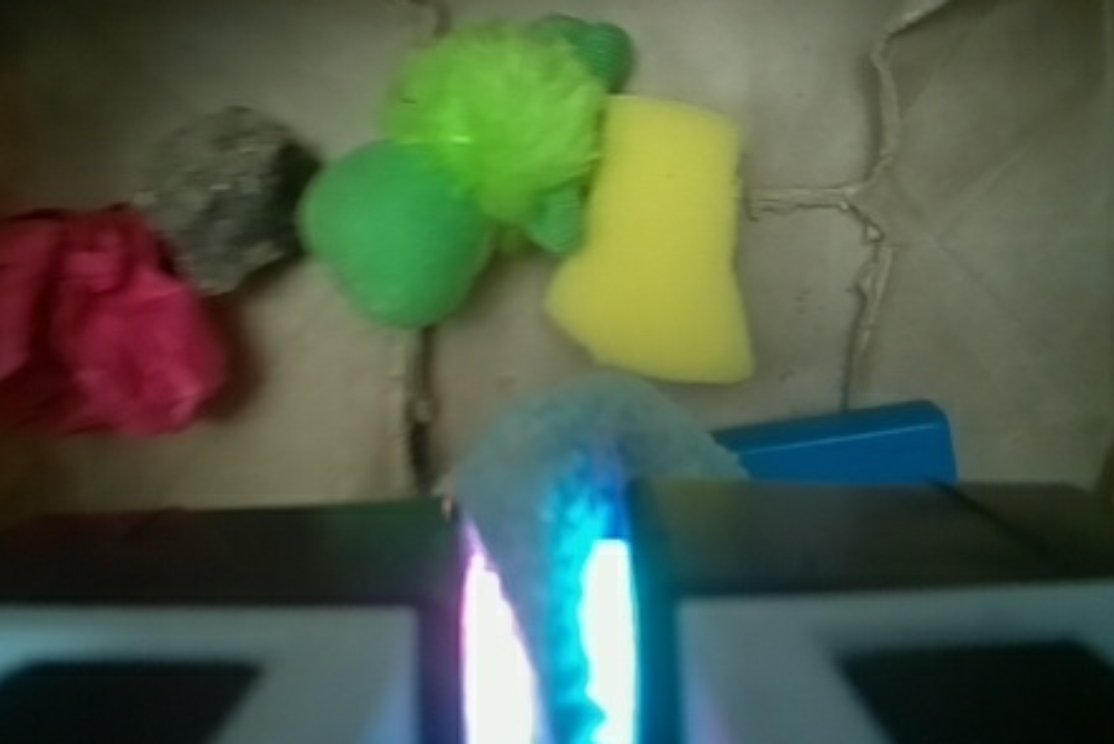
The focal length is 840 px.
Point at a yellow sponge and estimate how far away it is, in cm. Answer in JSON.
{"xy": [651, 243], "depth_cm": 16.0}
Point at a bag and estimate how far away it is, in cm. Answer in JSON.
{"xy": [1009, 228], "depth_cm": 17.8}
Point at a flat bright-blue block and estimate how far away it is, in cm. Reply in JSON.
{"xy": [848, 440], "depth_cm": 17.4}
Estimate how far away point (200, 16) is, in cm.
18.8
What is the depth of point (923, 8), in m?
0.160
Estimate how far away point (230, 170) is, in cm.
16.4
